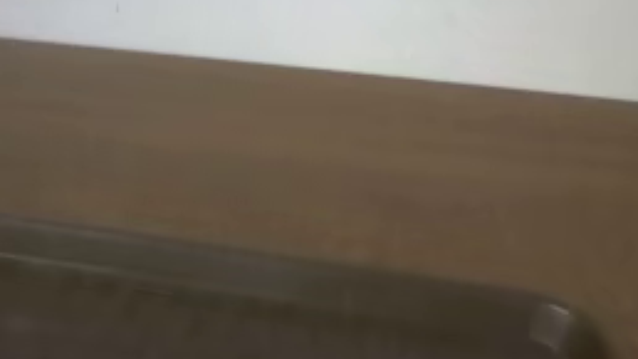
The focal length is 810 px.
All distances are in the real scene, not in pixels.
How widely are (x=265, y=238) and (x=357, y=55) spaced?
0.239m

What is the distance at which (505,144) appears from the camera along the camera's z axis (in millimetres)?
532

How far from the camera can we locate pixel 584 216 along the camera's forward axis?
45.1 cm

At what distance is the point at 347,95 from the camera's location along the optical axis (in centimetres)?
60.5

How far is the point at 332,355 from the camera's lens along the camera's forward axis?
1.171 ft

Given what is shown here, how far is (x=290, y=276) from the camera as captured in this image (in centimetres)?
39.6

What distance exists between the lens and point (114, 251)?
421mm

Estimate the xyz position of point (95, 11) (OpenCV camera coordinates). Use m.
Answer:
(-0.171, -0.133, 0.680)

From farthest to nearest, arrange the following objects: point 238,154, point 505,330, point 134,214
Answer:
point 238,154 > point 134,214 > point 505,330

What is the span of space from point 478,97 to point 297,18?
0.153m

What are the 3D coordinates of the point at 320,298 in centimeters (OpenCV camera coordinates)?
(0.2, 5.6, 39.0)

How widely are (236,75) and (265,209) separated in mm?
196

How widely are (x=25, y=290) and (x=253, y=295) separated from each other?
105mm

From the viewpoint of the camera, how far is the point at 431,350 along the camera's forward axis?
35.6 cm

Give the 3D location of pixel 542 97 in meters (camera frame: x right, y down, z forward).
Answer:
(0.171, -0.063, 0.596)

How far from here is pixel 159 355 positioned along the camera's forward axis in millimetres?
365

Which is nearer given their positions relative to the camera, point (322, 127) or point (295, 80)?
point (322, 127)

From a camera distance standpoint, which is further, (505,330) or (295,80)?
(295,80)

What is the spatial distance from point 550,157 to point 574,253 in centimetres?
11.3

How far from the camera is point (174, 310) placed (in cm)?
38.9

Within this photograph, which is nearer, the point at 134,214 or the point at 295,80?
the point at 134,214

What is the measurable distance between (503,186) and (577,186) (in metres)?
0.047

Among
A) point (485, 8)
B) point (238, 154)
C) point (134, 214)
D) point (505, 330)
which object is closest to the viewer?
point (505, 330)
